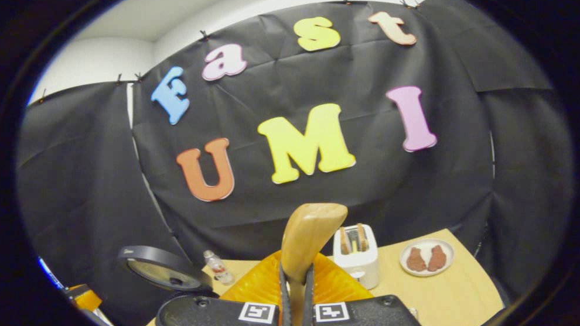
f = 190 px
Q1. What's the length of the vector from the spot at (329, 196) to the spot at (167, 78) in cm? Say it as you would aloud.
A1. One hundred sixteen centimetres.

Q2. What depth would a depth sensor at the camera report for the spot at (240, 119) in cm? Say it as you would aloud.
A2. Eighty-three centimetres.

Q3. Less than 100 centimetres between the lens and the spot at (332, 132)?
A3. Yep.

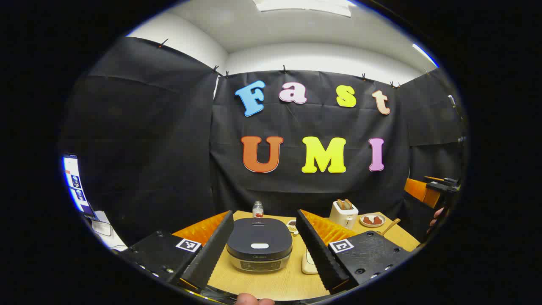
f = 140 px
Q4. What's the length of the vector from the spot at (205, 198) to the spot at (180, 66) in cm? Say it as you would aloud.
A4. One hundred twelve centimetres.

Q5. What depth would a depth sensor at the camera report for the spot at (334, 228) in cm? Say it as you would aloud.
A5. Ten centimetres.

Q6. Less than 200 centimetres between the lens and the spot at (205, 198)?
A6. Yep.

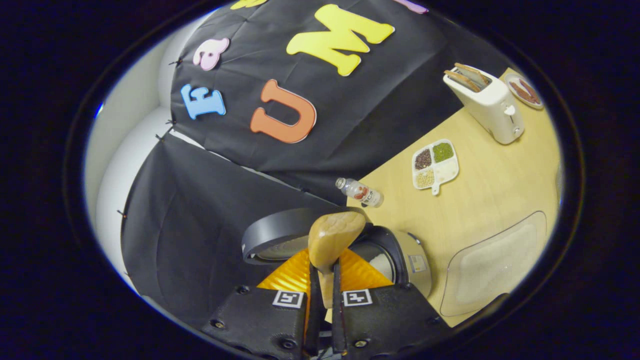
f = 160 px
Q7. What's the length of the vector from the spot at (295, 108) to the spot at (354, 66) in cm? Say it as you would aloud.
A7. Thirty-two centimetres.

Q8. What depth would a depth sensor at the camera report for the spot at (354, 66) in cm? Say it as you would aloud.
A8. Forty-three centimetres.

Q9. Less than 30 centimetres between the lens and the spot at (395, 216)?
A9. Nope.

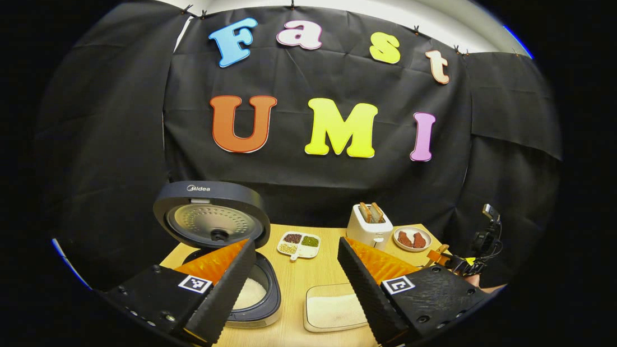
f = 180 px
Q10. What's the length of the vector from the spot at (360, 182) to the spot at (353, 61) in cm? Say it as you would aloud.
A10. Sixty-eight centimetres.

Q11. What depth would a depth sensor at the camera report for the spot at (353, 61) in cm? Say it as you would aloud.
A11. Sixty-nine centimetres.

Q12. Less than 170 centimetres between the lens and the spot at (330, 228)?
A12. Yep.

